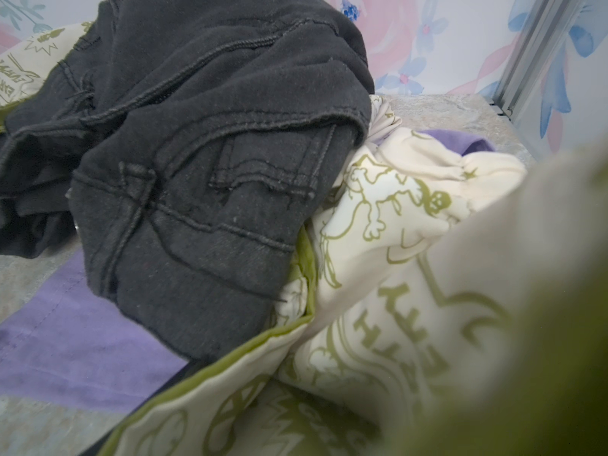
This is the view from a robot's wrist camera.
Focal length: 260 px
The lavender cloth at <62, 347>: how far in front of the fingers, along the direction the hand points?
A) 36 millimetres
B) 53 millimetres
B
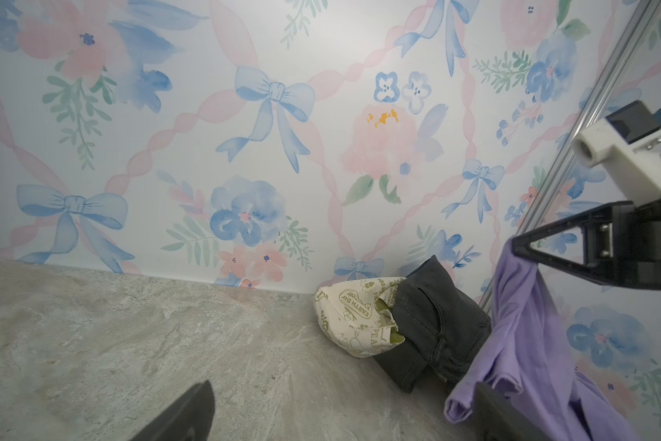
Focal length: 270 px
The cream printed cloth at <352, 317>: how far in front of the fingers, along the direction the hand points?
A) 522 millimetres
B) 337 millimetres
B
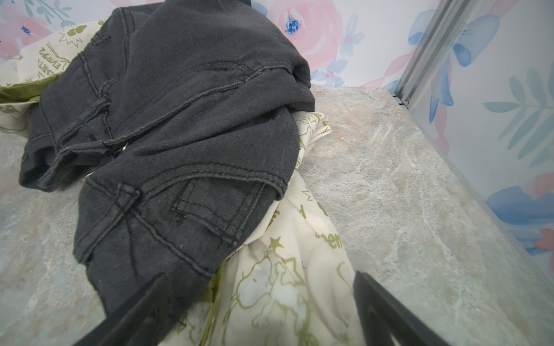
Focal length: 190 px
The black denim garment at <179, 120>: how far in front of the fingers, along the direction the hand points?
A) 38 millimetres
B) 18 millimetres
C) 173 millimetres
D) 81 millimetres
D
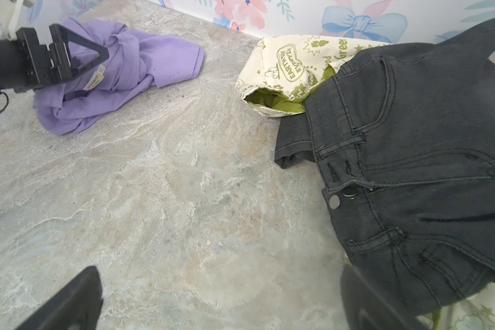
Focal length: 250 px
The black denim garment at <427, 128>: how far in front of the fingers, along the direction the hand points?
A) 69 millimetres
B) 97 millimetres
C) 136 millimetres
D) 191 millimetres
D
